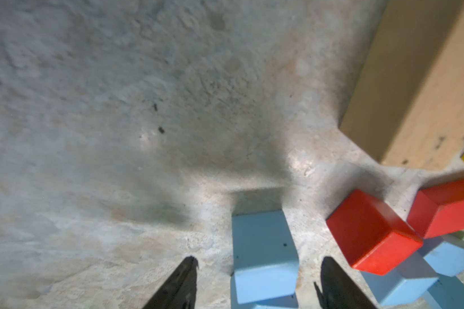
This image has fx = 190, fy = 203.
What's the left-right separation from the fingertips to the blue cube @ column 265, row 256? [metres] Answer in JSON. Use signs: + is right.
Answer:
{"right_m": 0.003}
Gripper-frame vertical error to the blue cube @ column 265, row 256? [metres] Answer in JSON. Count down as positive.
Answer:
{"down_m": -0.008}
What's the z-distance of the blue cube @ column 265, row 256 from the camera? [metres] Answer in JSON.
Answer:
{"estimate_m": 0.089}
